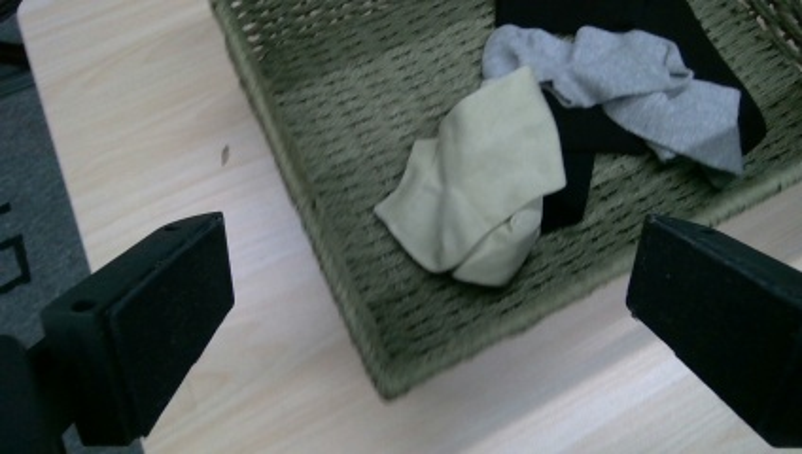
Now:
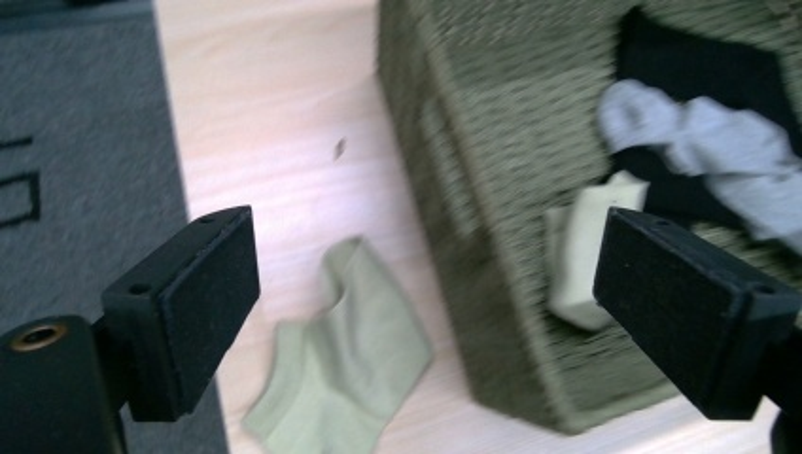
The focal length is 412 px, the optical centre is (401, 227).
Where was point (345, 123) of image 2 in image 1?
[227, 129]
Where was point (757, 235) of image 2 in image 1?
[663, 155]
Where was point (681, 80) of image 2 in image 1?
[563, 14]
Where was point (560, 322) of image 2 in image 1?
[463, 285]
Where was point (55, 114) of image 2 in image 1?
[27, 177]
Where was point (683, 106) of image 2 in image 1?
[571, 40]
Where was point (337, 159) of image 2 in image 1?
[225, 165]
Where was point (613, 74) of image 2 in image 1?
[494, 22]
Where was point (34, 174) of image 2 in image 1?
[18, 239]
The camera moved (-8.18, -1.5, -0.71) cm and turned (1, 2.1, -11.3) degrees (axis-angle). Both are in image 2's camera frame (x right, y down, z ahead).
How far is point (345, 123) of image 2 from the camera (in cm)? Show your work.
In image 1: (227, 129)
Lens distortion: small
Corrected for the turn = (227, 129) rotated by (-1, -2.1, 11.3) degrees = (232, 101)
Parallax in x = 232 - 345 = -113 px
Pixels from centre = 232 - 401 = -169 px
Depth = (focal length × move right - pixels from centre × move ahead) / parallax = (412 × (-8.18) - (-169) × (-0.71)) / (-113) = (-3370.16 - 119.99) / (-113) = -3490.15 / (-113) = 30.9 cm
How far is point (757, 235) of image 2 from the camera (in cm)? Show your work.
In image 1: (663, 155)
Lens distortion: small
Corrected for the turn = (663, 155) rotated by (-1, -2.1, 11.3) degrees = (650, 214)
Parallax in x = 650 - 757 = -107 px
Pixels from centre = 650 - 401 = 249 px
Depth = (focal length × move right - pixels from centre × move ahead) / parallax = (412 × (-8.18) - 249 × (-0.71)) / (-107) = (-3370.16 - (-176.79)) / (-107) = -3193.37 / (-107) = 29.8 cm
